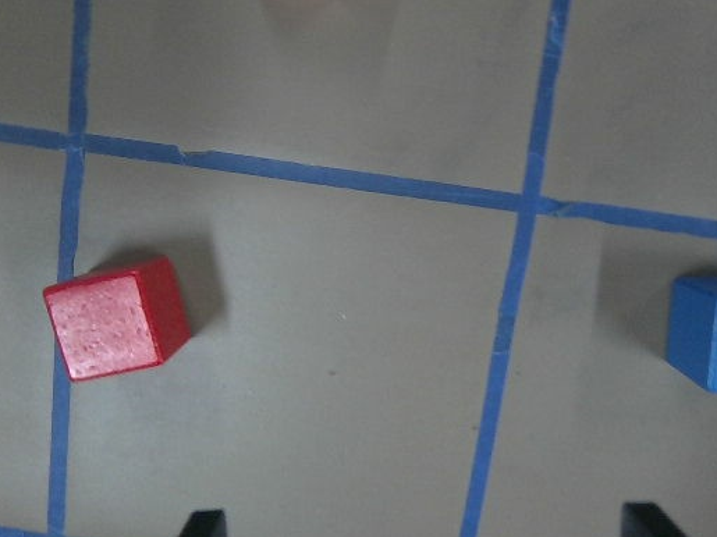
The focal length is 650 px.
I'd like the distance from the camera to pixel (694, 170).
Around 34.4 cm.

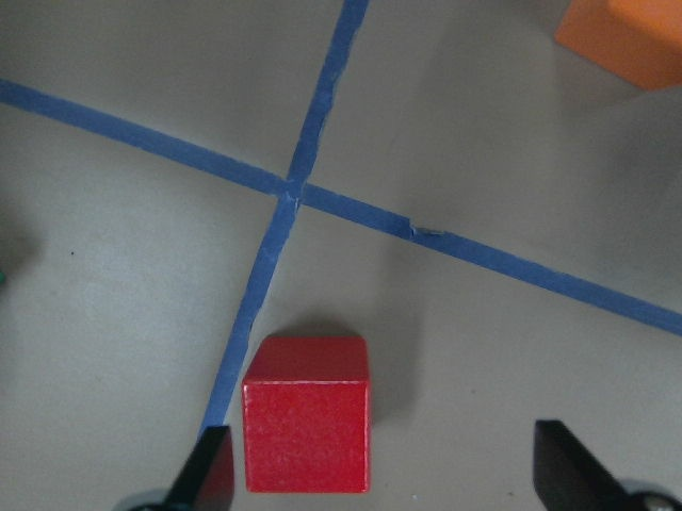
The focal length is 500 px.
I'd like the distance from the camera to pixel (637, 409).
Around 23.9 cm.

